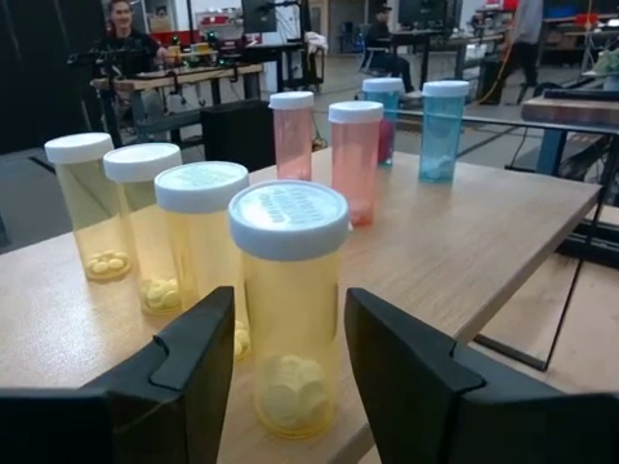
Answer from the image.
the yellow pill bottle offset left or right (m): 0.004 left
